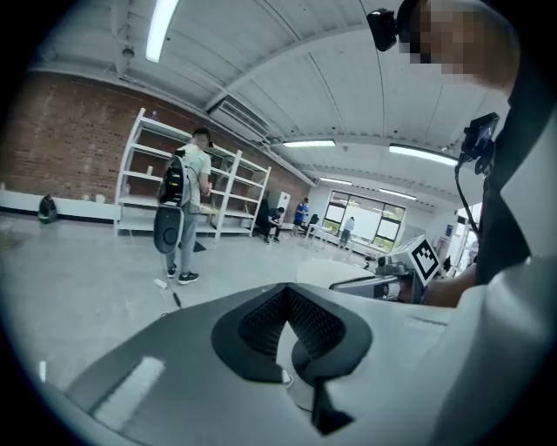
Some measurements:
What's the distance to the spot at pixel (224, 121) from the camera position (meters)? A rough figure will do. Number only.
2.4
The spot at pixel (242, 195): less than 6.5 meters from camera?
Yes.
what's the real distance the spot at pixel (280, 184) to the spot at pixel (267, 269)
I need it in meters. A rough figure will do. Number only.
3.5
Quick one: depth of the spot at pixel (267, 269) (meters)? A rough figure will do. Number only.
2.2
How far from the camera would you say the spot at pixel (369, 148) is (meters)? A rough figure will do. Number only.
2.5
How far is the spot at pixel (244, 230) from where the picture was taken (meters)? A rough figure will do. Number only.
3.5
